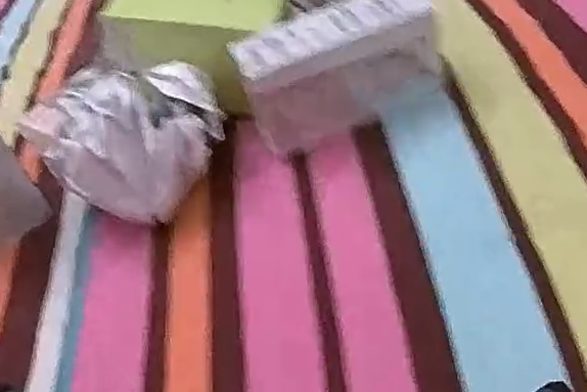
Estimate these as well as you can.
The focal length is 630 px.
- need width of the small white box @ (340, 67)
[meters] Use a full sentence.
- Side to side, the width of the small white box @ (340, 67) is about 0.054 m.
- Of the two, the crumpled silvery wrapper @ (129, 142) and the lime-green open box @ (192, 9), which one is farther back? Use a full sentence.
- Of the two, the crumpled silvery wrapper @ (129, 142) and the lime-green open box @ (192, 9), the farther is the lime-green open box.
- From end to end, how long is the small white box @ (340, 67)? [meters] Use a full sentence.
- Taking its longest dimension, the small white box @ (340, 67) measures about 0.084 m.
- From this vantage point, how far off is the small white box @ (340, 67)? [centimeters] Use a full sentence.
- The camera is separated from the small white box @ (340, 67) by 24.8 cm.
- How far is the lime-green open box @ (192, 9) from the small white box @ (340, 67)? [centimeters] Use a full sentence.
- The actual distance between the lime-green open box @ (192, 9) and the small white box @ (340, 67) is close to 7.5 cm.
